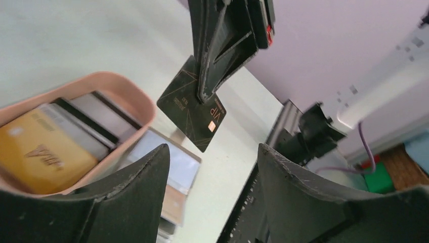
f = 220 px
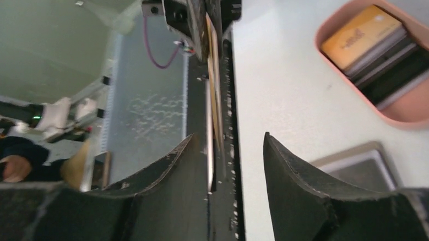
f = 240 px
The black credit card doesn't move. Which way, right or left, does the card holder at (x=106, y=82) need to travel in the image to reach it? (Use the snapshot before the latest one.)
right
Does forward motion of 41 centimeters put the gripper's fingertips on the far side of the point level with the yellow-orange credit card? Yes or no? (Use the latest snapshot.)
Yes
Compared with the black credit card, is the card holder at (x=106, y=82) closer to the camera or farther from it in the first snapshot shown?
farther
